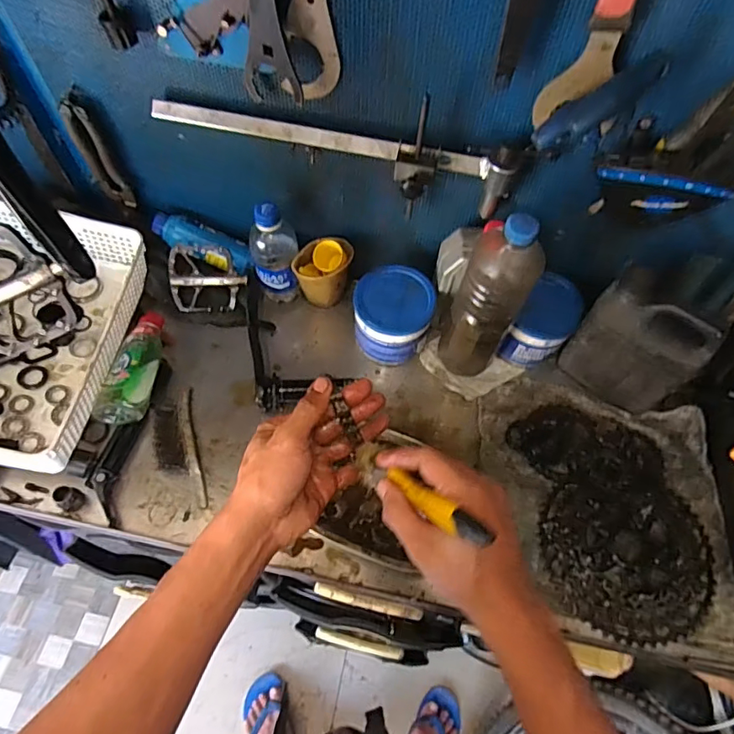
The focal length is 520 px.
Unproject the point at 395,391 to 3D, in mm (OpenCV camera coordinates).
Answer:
(38, 34, 706)

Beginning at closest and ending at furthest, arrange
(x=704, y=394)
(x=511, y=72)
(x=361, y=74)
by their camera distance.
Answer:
(x=511, y=72)
(x=361, y=74)
(x=704, y=394)

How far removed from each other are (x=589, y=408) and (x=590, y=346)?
0.091m

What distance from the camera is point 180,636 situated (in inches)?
13.97

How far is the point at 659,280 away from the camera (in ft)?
2.163

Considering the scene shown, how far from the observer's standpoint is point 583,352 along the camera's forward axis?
25.98 inches

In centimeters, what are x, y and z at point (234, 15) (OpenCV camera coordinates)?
(-12.0, -31.9, 47.1)

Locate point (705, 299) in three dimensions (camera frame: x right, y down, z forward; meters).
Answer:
(0.433, -0.087, 0.665)

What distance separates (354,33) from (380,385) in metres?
0.407

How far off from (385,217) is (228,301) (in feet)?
0.827

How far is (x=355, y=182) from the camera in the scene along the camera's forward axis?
63.6cm

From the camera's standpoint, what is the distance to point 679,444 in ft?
2.150

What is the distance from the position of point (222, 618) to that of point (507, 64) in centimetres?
51.0

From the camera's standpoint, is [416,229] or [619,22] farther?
[416,229]

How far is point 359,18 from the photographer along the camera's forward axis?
0.476 m

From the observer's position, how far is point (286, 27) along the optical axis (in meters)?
0.477

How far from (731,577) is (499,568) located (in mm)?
399

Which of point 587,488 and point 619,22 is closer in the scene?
point 619,22

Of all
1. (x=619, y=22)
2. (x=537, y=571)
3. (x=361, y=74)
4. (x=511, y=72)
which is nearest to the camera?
(x=619, y=22)

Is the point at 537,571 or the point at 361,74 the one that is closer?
the point at 361,74

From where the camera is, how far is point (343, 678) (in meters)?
1.249

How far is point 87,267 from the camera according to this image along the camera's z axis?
1.388 feet

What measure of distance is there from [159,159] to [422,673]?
4.040 ft
